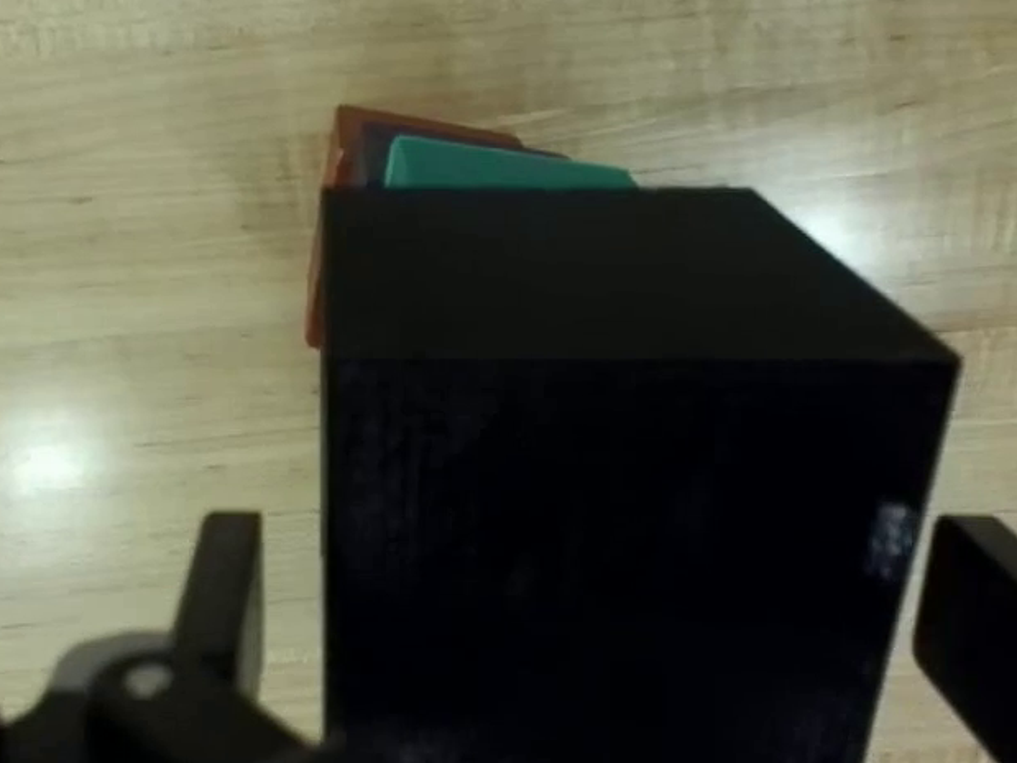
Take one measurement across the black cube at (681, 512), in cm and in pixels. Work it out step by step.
True size ~ 6.6 cm
Endpoints: (324, 512), (920, 512)
Size in the image = 920 - 324 = 596 px
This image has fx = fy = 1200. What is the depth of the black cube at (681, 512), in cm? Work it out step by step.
Depth = focal length * true size / size in the image = 1200 * 6.6 / 596 = 13.3 cm
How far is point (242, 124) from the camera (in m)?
0.320
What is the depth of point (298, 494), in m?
0.370
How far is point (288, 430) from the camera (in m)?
0.360
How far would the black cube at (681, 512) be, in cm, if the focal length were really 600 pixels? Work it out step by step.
Depth = focal length * true size / size in the image = 600 * 6.6 / 596 = 6.6 cm
